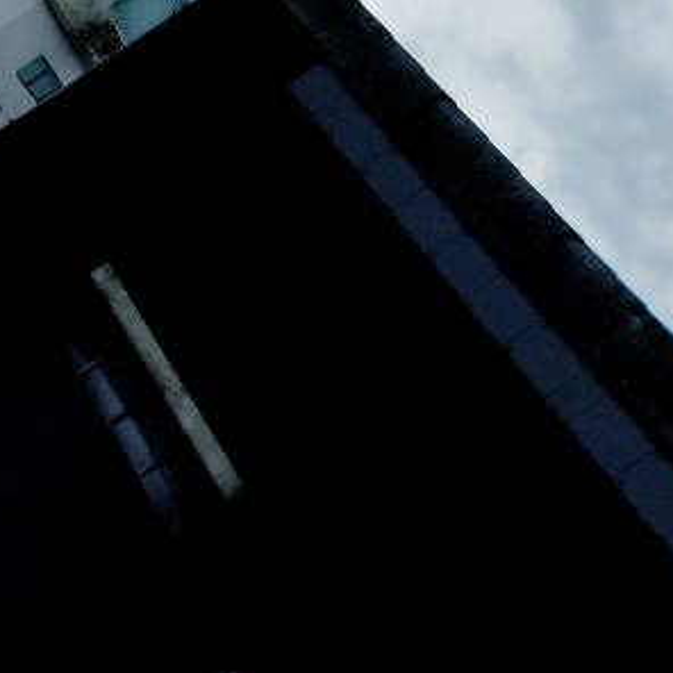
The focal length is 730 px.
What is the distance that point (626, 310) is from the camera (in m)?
7.24

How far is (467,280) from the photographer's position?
5.90 m

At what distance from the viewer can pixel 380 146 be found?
6153 millimetres

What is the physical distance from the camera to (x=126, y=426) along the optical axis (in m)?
7.49

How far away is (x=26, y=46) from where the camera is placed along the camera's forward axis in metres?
19.1

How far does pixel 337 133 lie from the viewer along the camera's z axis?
618 cm

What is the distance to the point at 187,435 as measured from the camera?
6.96 meters

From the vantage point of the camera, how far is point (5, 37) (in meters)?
18.3

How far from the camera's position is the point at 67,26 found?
760 inches
